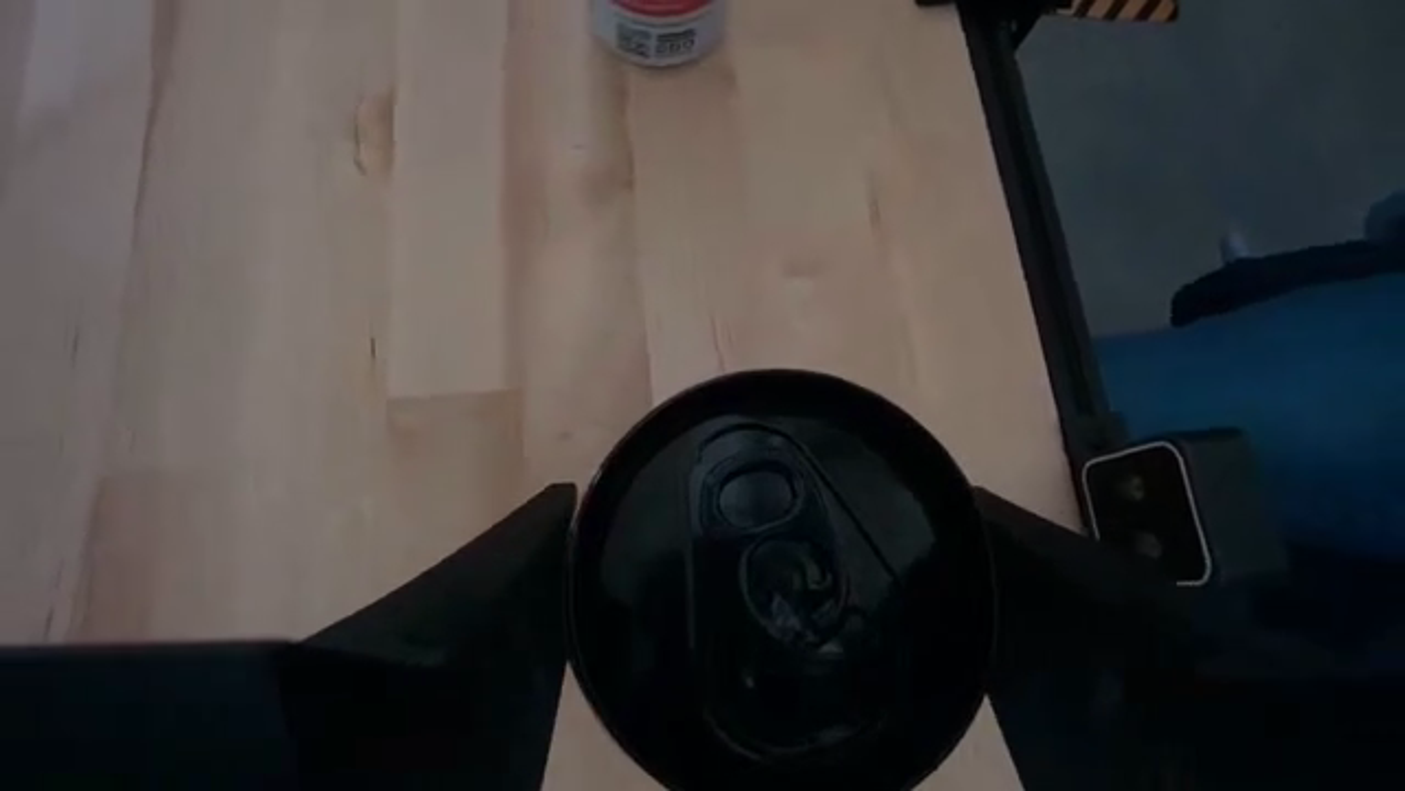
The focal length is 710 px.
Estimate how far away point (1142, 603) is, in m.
0.07
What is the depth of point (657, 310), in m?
0.26
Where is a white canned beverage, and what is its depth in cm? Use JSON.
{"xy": [661, 40], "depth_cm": 27.5}
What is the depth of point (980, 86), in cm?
30.2
